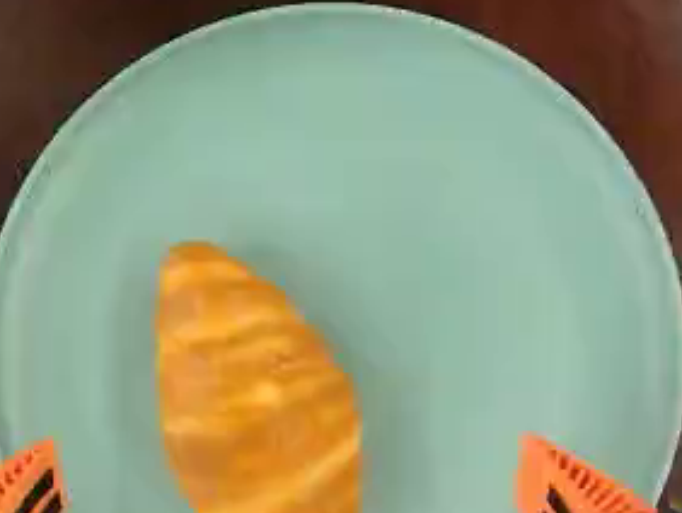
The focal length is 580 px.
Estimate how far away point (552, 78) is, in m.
0.216
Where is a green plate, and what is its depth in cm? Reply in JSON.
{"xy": [441, 206], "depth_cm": 21.1}
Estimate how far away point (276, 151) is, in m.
0.214
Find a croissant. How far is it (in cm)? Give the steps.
Location: (257, 405)
Endpoints: (163, 439), (359, 439)
Apparent size = 359 - 163 = 196 px
Physical size ~ 6.4 cm
Depth = focal length * physical size / apparent size = 580 * 6.4 / 196 = 18.9 cm
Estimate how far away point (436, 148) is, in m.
0.209
